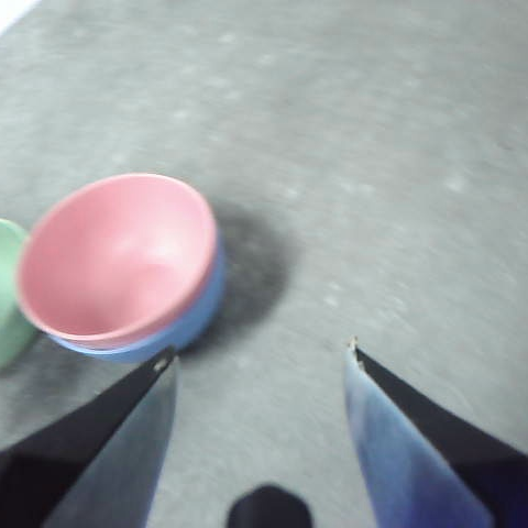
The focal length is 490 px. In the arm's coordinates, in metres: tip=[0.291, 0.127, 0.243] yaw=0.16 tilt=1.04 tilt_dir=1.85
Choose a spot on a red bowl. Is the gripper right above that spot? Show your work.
Red bowl: pixel (116, 259)
Where the gripper would land: (331, 523)
Error right in the image ≈ -0.166 m
Error up in the image ≈ 0.204 m
Image right, in the arm's axes = (cos(yaw), sin(yaw)) = (cos(0.16), sin(0.16)) = (0.987, 0.159)
Image up, in the arm's axes = (-sin(yaw), cos(yaw)) = (-0.159, 0.987)
Move = error right × image right + error up × image up = -0.166 × (0.987, 0.159) + 0.204 × (-0.159, 0.987) = (-0.196, 0.175) m
Goal = tip + move = (0.291, 0.127) + (-0.196, 0.175) = (0.095, 0.302) m
Distance to move = √((-0.196)² + 0.175²) = 0.263 m
Lined up (within 0.02 m)? 0.263 ≥ 0.02, so no
